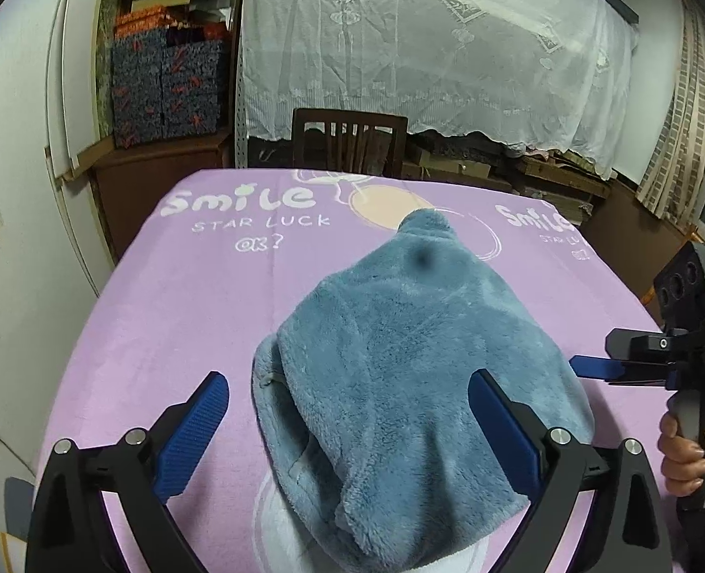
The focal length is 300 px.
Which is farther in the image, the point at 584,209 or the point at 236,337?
the point at 584,209

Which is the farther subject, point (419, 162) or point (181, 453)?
point (419, 162)

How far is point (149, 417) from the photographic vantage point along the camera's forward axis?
0.546 feet

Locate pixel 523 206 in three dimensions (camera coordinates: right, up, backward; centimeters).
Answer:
(39.3, 18.5, -59.6)

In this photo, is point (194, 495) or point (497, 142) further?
point (497, 142)

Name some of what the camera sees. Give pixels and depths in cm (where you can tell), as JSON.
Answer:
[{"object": "fluffy blue fleece garment", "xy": [411, 377], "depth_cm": 15.2}, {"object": "dark wooden chair", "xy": [348, 142], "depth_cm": 82.4}, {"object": "purple cover", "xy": [191, 309], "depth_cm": 25.3}, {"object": "lace curtain", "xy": [421, 44]}]

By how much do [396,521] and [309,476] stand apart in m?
0.067

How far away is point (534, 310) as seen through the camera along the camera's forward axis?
12.99 inches

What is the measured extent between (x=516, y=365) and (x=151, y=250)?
1.273ft

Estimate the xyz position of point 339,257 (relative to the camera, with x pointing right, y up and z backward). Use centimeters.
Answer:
(-1.5, 3.3, -34.7)

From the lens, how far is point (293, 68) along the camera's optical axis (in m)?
0.751

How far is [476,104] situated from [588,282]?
2.813 ft

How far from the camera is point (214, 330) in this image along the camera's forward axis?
0.789 ft

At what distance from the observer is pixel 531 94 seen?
0.891 meters

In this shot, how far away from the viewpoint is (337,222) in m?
0.411

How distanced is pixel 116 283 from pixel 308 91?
0.841m

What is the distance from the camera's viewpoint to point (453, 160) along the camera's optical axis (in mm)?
1125

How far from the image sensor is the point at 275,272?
31.2cm
